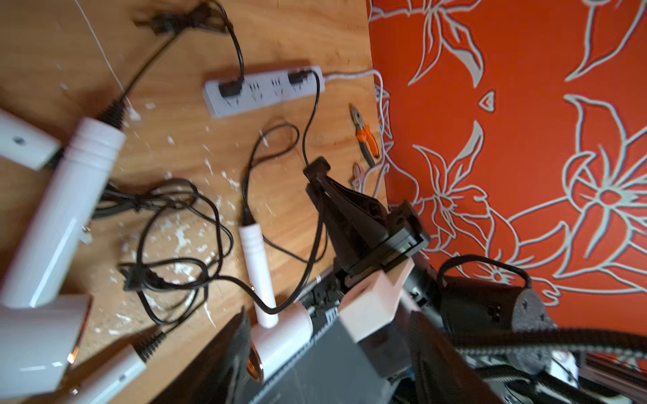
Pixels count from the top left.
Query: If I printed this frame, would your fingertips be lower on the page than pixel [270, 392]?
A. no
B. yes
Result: A
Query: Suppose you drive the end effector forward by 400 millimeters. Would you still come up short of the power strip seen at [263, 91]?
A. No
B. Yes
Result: A
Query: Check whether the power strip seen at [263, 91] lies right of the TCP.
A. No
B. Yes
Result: A
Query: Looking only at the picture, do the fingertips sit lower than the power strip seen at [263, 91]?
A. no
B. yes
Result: B
